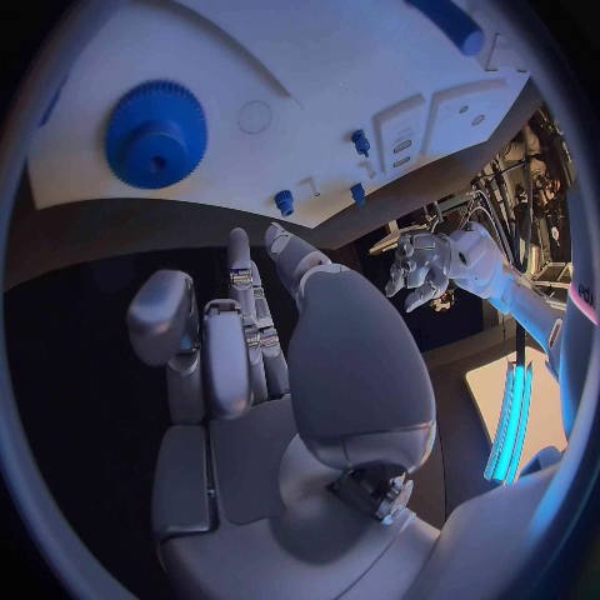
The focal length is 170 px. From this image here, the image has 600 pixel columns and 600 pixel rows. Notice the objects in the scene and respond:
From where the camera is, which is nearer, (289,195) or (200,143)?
(200,143)

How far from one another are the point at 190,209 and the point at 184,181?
47 mm

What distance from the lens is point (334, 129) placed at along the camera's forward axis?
118mm

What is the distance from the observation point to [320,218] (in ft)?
1.036

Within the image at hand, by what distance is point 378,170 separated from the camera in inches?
7.91

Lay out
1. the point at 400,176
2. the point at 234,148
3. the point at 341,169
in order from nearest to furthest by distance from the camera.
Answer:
the point at 234,148
the point at 341,169
the point at 400,176

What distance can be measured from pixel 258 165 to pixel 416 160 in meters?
0.234

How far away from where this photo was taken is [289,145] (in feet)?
0.403

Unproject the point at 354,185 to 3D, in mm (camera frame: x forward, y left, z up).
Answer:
(229, -90, 141)

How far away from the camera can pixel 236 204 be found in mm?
173

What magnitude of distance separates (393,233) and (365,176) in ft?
4.787

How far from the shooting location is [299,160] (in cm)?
14.5

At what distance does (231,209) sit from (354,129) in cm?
15.1

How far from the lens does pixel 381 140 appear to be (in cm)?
13.3

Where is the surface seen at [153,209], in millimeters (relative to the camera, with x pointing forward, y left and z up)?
(119, 137, 70)

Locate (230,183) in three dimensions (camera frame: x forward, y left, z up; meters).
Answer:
(0.139, 0.062, 0.088)

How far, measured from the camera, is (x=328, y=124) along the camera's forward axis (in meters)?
0.111

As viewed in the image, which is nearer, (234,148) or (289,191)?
(234,148)

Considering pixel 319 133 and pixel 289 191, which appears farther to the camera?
pixel 289 191

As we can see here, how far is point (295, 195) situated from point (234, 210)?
0.080 metres

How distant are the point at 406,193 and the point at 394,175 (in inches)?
5.89

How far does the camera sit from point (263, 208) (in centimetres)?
20.3

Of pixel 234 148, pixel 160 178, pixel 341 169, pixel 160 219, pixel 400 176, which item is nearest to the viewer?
pixel 160 178
